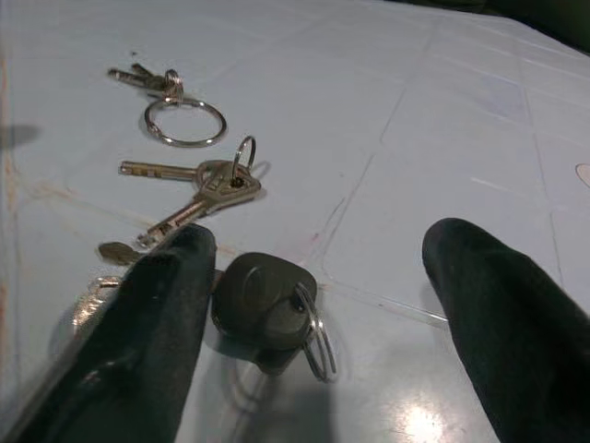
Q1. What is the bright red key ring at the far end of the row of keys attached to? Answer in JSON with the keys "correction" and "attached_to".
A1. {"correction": "the ring is silver-coloured metal, not bright red", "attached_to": "a bunch of small keys"}

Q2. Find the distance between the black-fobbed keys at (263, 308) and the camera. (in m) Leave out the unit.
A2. 0.115

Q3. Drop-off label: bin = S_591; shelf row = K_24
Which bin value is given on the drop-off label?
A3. S_591

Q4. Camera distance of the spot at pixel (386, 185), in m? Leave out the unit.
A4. 0.198

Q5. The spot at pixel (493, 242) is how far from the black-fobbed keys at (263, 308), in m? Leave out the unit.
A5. 0.067

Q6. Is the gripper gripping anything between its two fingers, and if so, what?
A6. No, nothing is gripped

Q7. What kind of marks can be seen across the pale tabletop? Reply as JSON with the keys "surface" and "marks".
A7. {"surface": "pale tabletop", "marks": "thin lines and scratches, with some brownish stains"}

